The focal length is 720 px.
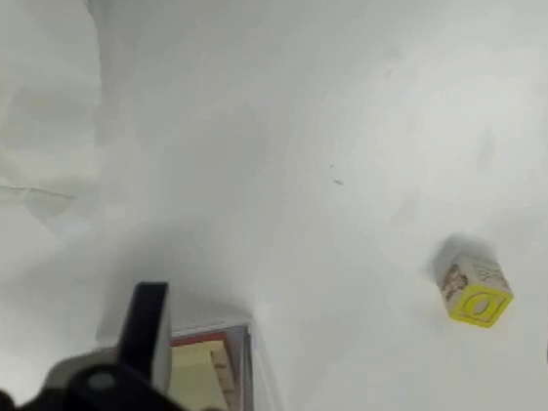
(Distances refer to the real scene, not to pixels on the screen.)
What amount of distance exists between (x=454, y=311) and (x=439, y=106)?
133 mm

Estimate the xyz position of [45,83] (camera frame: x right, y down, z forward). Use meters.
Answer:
(-0.123, -0.065, 0.378)

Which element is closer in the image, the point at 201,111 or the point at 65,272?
the point at 201,111

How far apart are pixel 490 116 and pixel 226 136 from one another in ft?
0.495

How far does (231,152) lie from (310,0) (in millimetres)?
99

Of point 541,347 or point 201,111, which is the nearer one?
point 201,111

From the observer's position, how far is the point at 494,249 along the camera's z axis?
1.554 feet

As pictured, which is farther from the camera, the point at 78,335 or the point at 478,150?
the point at 78,335

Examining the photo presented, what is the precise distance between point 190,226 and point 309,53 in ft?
0.440

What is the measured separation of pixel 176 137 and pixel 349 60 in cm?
10.6

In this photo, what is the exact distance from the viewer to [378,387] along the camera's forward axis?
1.789 feet

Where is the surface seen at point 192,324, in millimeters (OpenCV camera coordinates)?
(-57, 83, 494)

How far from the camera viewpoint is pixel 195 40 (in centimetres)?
37.8

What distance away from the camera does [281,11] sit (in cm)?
37.2

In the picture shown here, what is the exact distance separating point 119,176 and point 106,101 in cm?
5.0

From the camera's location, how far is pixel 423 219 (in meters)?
0.455

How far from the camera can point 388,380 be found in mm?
541

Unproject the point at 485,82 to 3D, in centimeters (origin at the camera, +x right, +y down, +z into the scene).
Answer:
(11.6, -6.8, 40.3)

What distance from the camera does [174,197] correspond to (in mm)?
435

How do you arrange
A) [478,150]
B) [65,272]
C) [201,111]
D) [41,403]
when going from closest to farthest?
[41,403] < [201,111] < [478,150] < [65,272]

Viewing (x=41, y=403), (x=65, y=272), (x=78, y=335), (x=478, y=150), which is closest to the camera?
(x=41, y=403)

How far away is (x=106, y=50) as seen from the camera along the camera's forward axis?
37.9 centimetres

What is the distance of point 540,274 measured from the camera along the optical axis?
0.488m
